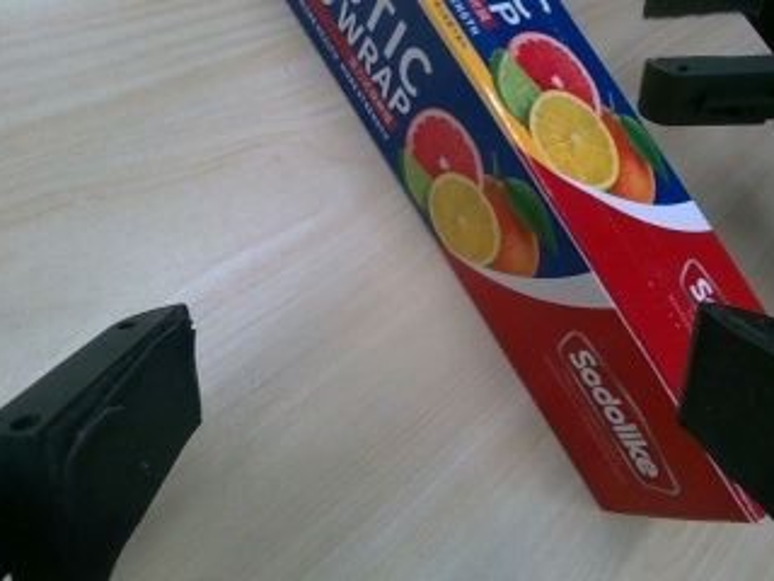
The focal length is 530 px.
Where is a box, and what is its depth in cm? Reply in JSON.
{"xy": [588, 257], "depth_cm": 13.9}
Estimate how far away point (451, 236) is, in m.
0.174
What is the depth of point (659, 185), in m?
0.155
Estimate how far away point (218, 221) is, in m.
0.155
